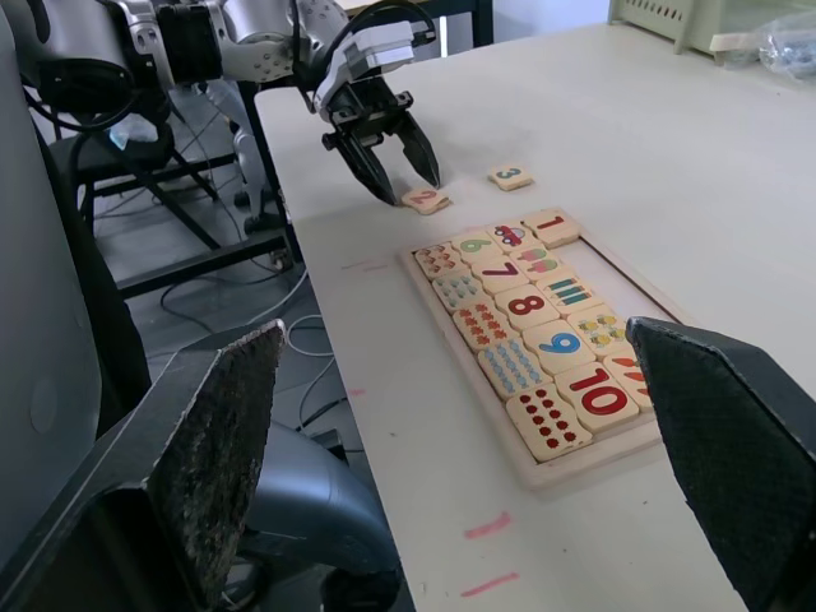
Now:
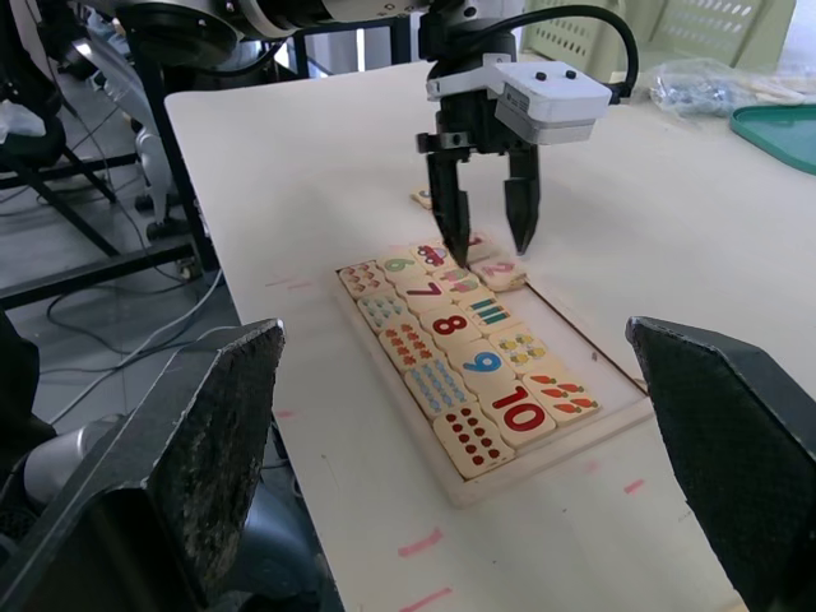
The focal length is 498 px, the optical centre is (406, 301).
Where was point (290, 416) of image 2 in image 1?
[362, 394]
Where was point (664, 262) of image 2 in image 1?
[773, 237]
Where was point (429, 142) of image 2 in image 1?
moved
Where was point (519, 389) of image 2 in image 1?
[599, 371]
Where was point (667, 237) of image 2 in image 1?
[778, 210]
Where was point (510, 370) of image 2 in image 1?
[590, 351]
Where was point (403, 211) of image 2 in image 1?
[480, 192]
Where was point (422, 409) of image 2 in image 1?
[495, 390]
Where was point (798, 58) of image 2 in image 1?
out of view
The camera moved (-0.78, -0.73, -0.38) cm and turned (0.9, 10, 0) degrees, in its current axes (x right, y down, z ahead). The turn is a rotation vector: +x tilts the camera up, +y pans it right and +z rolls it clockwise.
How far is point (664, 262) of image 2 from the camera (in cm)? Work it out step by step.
Same point in image 1: (773, 237)
Lens distortion: too large to triangulate
Depth by eye ≈ 35.8 cm
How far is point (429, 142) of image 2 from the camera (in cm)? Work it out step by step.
Same point in image 1: it moved, so can't triangulate
Depth by eye ≈ 30.9 cm
